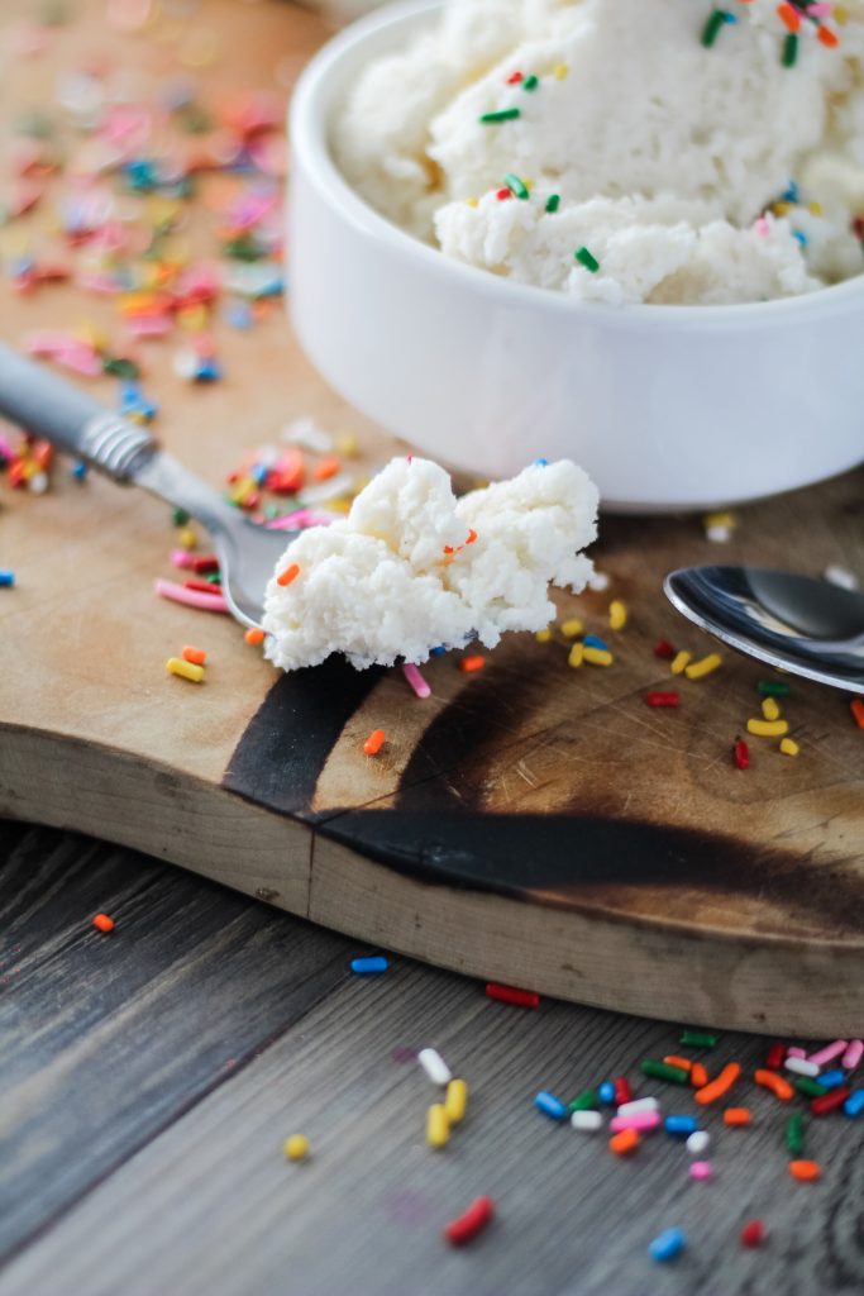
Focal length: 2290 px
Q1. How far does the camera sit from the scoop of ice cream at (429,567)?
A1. ~0.382 metres

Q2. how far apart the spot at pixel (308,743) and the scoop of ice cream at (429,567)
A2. ~0.036 metres

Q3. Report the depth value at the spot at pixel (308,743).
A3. ~0.379 metres

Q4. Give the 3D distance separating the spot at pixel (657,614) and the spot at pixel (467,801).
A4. ~0.062 metres

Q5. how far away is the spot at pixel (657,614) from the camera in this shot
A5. ~0.412 metres

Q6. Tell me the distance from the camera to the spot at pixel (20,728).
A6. ~0.380 metres

